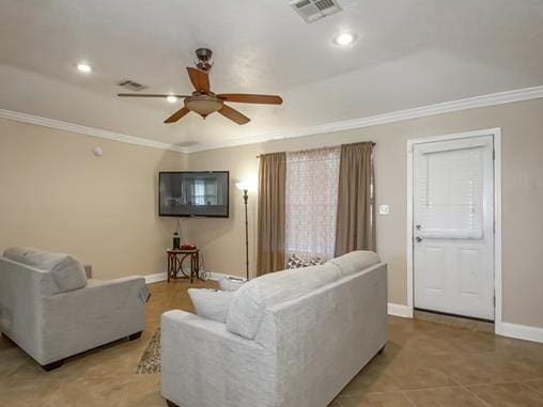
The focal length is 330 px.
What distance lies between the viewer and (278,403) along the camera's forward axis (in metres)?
1.64

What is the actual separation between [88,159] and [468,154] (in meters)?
5.13

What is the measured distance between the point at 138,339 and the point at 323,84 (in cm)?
319

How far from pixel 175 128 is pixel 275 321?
4.11m

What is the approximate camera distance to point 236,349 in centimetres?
173

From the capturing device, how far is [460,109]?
12.5ft

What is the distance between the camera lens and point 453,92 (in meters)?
3.53

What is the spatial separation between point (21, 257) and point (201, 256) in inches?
136

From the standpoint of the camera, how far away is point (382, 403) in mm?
2309

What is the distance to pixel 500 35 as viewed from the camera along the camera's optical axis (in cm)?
246

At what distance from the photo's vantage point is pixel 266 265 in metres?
5.29

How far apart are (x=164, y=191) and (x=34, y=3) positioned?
3974 mm

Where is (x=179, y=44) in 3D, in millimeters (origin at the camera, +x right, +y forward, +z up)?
(-723, 2511, 1240)

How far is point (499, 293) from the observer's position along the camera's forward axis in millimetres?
3627

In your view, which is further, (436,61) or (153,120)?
(153,120)

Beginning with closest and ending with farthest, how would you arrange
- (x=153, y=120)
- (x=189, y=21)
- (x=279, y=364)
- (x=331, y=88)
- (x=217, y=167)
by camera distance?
(x=279, y=364)
(x=189, y=21)
(x=331, y=88)
(x=153, y=120)
(x=217, y=167)

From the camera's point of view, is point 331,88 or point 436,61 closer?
point 436,61

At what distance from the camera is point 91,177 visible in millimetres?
4924

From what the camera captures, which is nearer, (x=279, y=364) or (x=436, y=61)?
(x=279, y=364)

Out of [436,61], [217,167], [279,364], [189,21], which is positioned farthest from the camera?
[217,167]

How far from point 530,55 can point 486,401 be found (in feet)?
8.74

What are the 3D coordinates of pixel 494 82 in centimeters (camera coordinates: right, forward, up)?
(216, 329, 118)

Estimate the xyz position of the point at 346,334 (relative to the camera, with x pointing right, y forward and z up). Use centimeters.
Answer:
(52, 232, -91)
